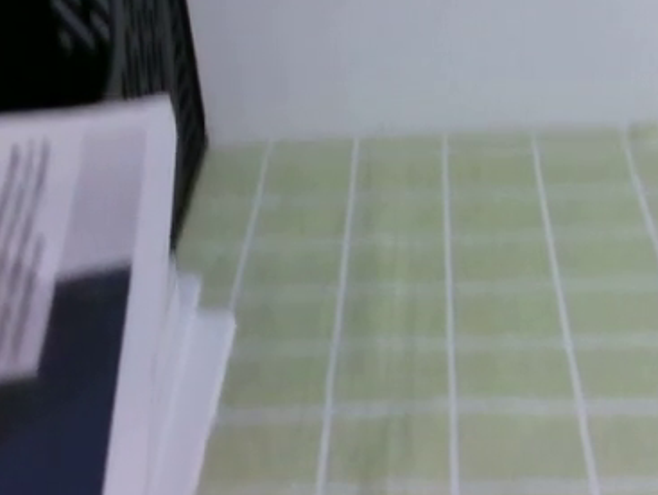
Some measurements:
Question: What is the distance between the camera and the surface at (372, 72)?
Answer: 22.7in

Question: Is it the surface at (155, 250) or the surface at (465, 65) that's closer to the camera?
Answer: the surface at (155, 250)

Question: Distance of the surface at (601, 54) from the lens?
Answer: 22.2in

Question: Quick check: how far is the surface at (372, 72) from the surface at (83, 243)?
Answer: 12.3in

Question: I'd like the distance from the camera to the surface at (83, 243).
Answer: 11.4in

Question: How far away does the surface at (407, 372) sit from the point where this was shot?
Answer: 17.1in

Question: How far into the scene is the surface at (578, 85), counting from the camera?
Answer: 22.5in

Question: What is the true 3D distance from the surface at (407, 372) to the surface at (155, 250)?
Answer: 6.9in

